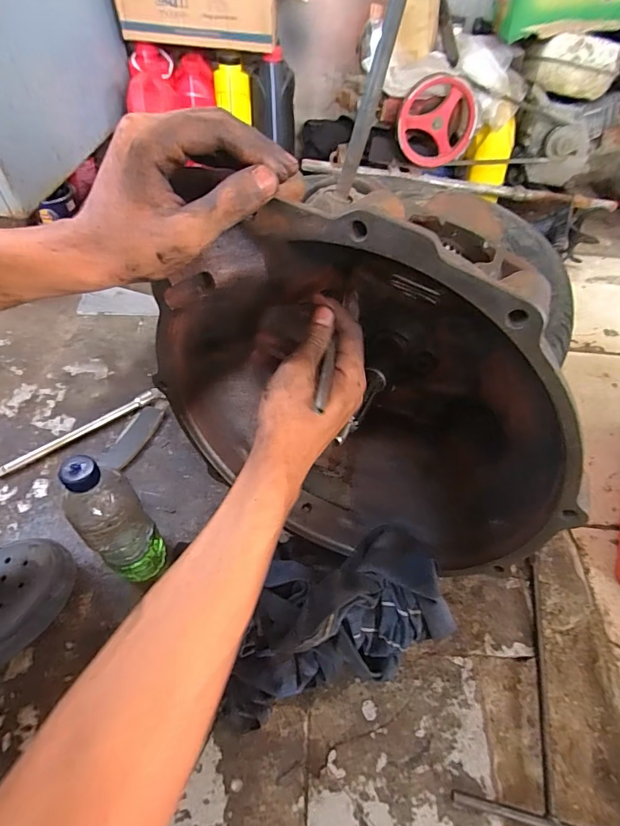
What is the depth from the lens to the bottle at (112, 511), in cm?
47.0
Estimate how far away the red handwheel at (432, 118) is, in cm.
102.2
